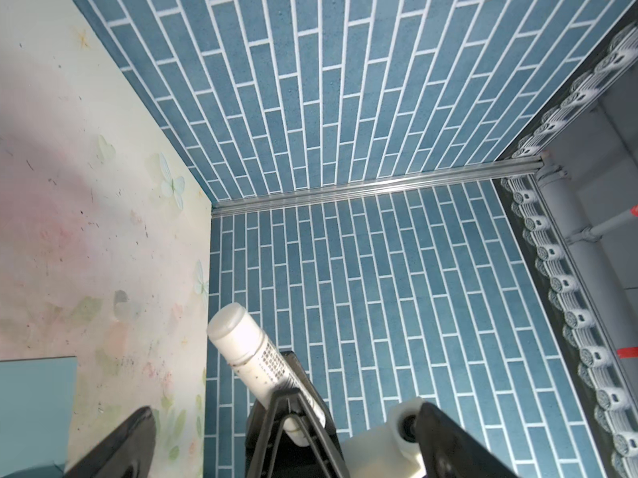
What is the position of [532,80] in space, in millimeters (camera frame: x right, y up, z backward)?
(408, 286, -613)

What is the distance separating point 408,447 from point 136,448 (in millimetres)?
161

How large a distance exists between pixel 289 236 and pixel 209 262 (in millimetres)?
241

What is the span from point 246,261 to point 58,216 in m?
0.509

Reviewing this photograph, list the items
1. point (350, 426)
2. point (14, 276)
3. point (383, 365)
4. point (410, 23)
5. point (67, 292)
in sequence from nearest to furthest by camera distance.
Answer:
point (14, 276) → point (67, 292) → point (410, 23) → point (350, 426) → point (383, 365)

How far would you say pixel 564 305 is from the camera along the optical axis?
71.4cm

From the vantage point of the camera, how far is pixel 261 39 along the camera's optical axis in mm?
451

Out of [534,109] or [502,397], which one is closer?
[502,397]

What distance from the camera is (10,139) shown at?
23.5 centimetres

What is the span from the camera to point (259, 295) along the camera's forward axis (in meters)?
0.729

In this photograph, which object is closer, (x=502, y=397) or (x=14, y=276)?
(x=14, y=276)

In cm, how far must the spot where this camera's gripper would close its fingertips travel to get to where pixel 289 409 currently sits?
4.3

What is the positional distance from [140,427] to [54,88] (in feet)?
1.339

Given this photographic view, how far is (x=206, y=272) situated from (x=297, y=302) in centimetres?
25.5

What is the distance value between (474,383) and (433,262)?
11.01 inches

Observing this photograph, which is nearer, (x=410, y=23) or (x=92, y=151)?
(x=92, y=151)

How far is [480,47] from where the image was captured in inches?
21.05

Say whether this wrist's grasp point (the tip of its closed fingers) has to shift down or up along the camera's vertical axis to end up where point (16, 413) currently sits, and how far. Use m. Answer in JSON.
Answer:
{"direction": "down", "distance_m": 0.090}

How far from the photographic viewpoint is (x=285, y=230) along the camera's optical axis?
802 mm

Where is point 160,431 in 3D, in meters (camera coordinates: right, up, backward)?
(-0.265, -0.302, -0.395)

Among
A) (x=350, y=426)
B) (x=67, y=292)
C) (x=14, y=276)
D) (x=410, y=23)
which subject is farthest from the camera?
(x=350, y=426)

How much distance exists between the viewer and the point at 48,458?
0.217 metres

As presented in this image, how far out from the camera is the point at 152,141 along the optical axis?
49.1 centimetres

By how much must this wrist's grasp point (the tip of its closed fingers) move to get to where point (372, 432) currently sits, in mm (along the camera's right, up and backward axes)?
(52, -77, -108)

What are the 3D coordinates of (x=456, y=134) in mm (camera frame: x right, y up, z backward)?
(325, 231, -720)

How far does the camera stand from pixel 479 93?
0.620 m

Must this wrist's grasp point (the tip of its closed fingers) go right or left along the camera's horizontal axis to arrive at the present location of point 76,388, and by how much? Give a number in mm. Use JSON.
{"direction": "left", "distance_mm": 265}
